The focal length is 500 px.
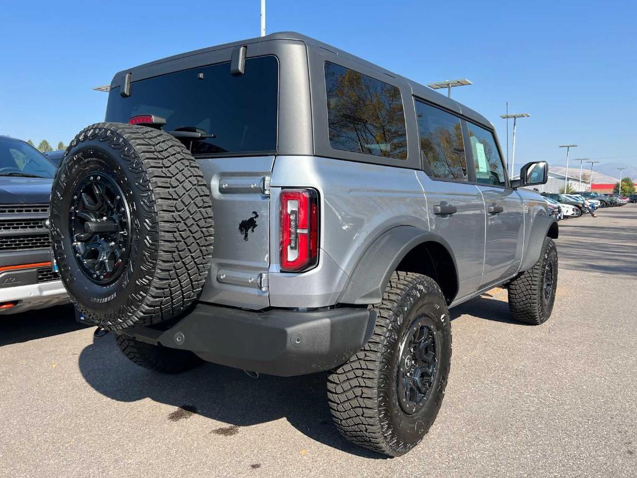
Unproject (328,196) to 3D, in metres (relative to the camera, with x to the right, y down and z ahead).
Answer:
(0.04, -0.19, 2.23)

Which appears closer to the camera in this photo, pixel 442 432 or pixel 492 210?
pixel 442 432

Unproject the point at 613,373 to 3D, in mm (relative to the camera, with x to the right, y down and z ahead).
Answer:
(2268, 1037, 3814)

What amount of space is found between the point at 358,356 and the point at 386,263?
1.55 feet

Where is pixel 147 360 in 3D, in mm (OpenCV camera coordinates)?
(-1213, 860, 3506)

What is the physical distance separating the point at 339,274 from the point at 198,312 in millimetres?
704

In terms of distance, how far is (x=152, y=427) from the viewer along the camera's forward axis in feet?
9.62

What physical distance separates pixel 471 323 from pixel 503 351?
3.09 feet

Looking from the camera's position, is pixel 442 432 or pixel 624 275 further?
pixel 624 275

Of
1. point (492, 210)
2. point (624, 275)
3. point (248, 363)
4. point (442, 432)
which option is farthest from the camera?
point (624, 275)

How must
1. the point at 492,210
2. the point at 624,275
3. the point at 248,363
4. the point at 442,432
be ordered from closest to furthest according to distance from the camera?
the point at 248,363, the point at 442,432, the point at 492,210, the point at 624,275

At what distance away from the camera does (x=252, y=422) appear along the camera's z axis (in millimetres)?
3006

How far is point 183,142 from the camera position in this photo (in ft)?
8.73

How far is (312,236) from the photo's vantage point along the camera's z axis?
87.3 inches

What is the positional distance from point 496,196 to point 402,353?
2099 mm

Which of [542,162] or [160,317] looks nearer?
[160,317]

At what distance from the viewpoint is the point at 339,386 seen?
2.45 m

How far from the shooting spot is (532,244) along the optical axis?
482cm

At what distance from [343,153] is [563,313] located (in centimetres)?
445

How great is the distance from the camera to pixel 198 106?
106 inches

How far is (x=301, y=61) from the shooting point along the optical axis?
237 cm

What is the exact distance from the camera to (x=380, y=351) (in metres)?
2.39

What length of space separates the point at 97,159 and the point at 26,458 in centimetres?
162
